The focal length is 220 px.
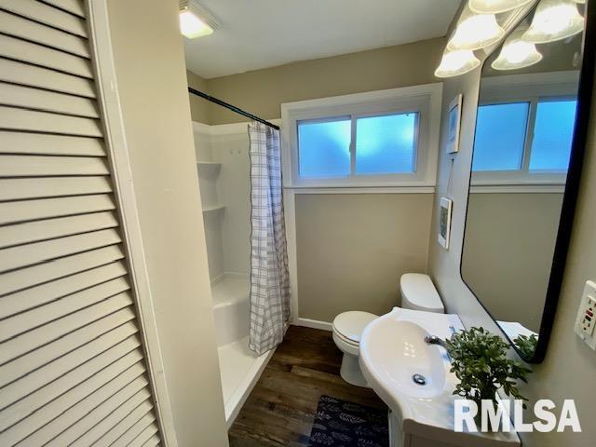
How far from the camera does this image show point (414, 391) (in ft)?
2.67

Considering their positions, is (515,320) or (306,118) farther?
(306,118)

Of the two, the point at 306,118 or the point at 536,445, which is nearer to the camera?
the point at 536,445

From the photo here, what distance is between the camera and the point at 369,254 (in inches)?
79.6

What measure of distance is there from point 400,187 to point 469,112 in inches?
29.8

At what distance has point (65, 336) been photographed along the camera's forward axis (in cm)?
48

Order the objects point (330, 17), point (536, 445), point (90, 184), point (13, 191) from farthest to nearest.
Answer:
1. point (330, 17)
2. point (536, 445)
3. point (90, 184)
4. point (13, 191)

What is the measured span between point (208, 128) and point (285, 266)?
63.4 inches

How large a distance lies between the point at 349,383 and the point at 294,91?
2.45 m

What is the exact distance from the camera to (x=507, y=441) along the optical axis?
660 millimetres

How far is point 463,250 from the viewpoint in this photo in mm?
1133

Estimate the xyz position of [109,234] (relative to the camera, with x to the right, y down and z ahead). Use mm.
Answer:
(-477, 27, 564)

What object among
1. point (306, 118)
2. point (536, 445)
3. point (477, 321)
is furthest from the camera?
point (306, 118)

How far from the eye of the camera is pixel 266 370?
1.86 meters

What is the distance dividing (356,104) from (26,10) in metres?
1.86

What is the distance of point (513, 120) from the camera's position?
0.78m

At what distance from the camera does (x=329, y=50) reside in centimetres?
176

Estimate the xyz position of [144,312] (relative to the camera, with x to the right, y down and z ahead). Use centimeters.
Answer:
(-43, 25, 63)

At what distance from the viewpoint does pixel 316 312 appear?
7.57 feet

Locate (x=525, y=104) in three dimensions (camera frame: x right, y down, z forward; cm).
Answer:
(75, -39, 73)

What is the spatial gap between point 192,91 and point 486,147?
1.50m

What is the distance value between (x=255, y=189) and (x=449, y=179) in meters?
1.35

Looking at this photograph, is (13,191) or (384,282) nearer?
(13,191)
